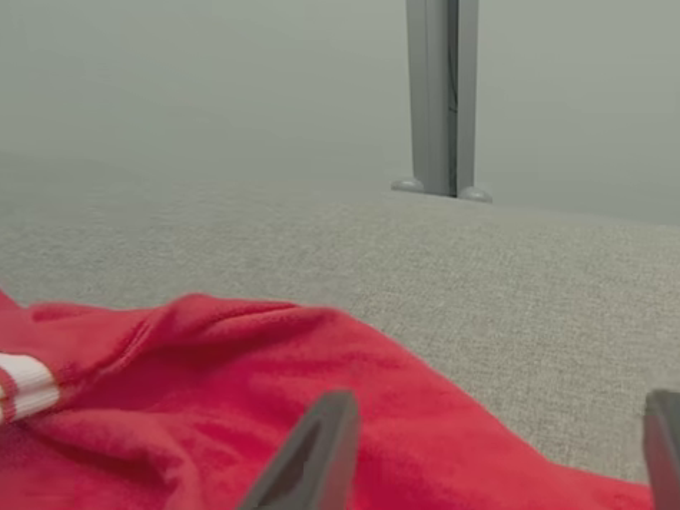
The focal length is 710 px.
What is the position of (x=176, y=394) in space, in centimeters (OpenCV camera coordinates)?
(-4.8, 4.2, 22.1)

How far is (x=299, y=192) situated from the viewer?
0.405 meters

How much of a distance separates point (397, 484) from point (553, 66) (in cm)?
54.1

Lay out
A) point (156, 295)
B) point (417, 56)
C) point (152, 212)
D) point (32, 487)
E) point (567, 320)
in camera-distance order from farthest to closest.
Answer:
point (417, 56) > point (152, 212) > point (156, 295) > point (567, 320) > point (32, 487)

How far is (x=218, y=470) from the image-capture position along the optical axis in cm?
19.2

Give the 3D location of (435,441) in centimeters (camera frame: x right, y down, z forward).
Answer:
(2.4, 4.8, 17.7)

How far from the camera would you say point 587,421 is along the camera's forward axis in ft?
0.689

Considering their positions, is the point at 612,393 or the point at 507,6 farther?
the point at 507,6

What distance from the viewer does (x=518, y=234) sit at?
0.350m

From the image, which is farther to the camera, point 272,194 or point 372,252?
point 272,194

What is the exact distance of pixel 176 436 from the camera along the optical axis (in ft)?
0.652

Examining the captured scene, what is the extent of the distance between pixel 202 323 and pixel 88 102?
2.282 feet

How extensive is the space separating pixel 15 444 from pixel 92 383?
1.10 inches

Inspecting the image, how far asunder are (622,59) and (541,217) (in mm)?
299

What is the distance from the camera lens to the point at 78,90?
85.3 cm

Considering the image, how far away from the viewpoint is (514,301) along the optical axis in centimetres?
28.0

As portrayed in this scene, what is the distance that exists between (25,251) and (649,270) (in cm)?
27.6

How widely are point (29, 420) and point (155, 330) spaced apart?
0.041 metres

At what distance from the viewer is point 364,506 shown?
0.176m

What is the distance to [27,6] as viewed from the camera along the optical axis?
0.828m

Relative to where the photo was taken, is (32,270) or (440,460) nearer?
(440,460)

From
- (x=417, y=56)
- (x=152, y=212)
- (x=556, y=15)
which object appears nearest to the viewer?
(x=152, y=212)

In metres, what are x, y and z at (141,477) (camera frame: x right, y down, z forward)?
(-0.053, 0.060, 0.198)
